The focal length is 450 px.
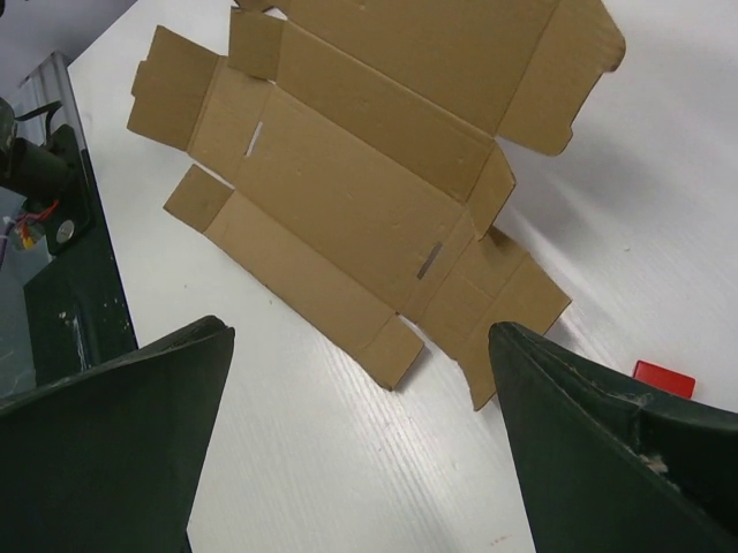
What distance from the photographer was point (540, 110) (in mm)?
238

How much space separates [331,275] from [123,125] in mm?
397

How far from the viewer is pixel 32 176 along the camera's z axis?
20.51 inches

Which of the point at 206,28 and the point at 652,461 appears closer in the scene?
the point at 652,461

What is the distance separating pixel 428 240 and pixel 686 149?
17.6 cm

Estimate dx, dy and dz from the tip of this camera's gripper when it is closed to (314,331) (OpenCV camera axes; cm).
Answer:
(-3.8, 2.7, 20.8)

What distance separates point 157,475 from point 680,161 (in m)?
0.33

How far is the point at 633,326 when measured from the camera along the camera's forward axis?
27.0 centimetres

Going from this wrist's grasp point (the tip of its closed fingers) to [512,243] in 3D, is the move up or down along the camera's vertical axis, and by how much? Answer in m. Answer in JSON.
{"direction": "up", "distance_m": 0.038}

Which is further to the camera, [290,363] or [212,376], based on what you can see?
[290,363]

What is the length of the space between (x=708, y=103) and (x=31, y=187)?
26.05 inches

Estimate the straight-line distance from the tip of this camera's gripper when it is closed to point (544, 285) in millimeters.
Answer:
172

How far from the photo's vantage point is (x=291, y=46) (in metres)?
0.32

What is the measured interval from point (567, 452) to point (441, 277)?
8.93 inches

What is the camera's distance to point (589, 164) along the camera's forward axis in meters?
0.31

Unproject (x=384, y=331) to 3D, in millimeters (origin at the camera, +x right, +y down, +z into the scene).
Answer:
(13, 42, 330)

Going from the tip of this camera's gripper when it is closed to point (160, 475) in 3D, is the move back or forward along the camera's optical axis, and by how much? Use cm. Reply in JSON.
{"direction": "back", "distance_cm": 5.0}

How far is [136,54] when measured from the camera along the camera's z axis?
60.7cm

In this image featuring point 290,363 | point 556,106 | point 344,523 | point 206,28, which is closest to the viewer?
point 556,106

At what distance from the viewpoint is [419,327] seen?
32.4 cm

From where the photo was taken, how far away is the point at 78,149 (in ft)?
1.90

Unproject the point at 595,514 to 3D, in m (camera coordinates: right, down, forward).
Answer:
(0.042, 0.044, 0.082)

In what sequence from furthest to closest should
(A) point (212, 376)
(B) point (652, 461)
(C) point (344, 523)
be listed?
(C) point (344, 523), (A) point (212, 376), (B) point (652, 461)

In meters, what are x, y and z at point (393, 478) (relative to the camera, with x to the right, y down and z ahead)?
(0.018, 0.136, 0.297)

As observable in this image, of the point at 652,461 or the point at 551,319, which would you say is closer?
the point at 652,461

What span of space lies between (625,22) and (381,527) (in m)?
0.40

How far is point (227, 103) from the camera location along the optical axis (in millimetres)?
360
